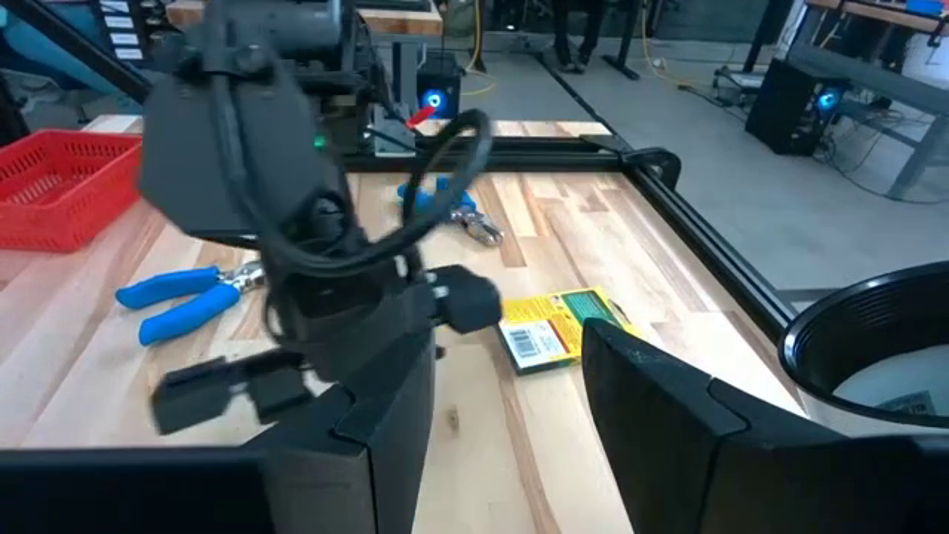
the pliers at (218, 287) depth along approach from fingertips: 264 mm
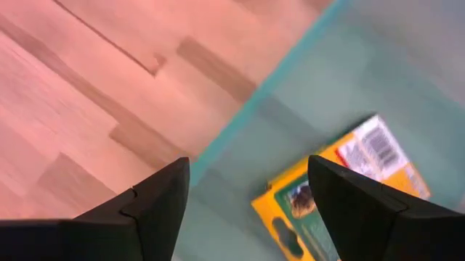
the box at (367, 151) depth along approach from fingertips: 53 mm
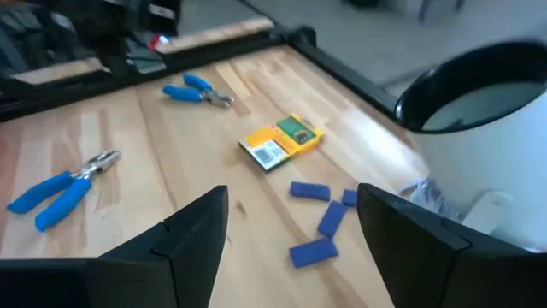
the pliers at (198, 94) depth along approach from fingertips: 412 mm
